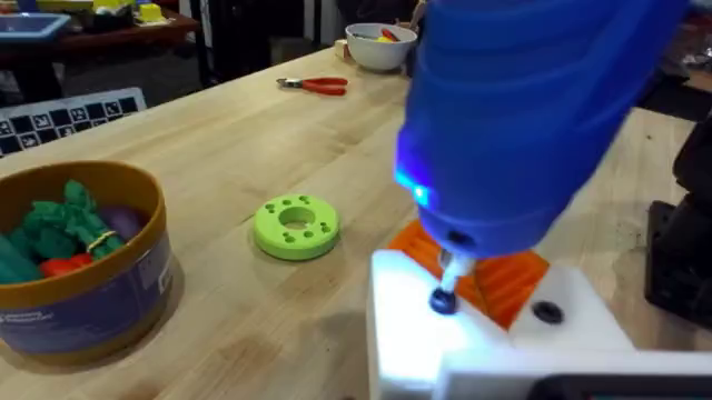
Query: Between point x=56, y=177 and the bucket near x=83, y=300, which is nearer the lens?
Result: bucket near x=83, y=300
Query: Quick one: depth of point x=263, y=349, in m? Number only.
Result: 0.315
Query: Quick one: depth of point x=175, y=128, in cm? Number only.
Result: 59.3
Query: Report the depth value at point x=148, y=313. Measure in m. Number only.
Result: 0.300
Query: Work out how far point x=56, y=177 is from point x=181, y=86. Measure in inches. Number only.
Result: 119.9
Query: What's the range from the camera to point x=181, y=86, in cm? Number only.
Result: 304.9
